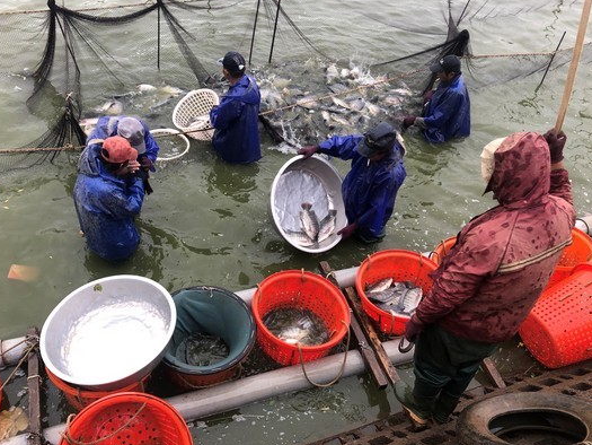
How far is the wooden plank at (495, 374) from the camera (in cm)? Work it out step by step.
Endpoints: (484, 358), (501, 388)
Actual size ≈ 35.4 cm
Apparent size = sqrt((501 - 484)^2 + (388 - 358)^2) = 34 px
Focal length ≈ 450 px
Depth = focal length * actual size / apparent size = 450 * 35.4 / 34 = 468.5 cm
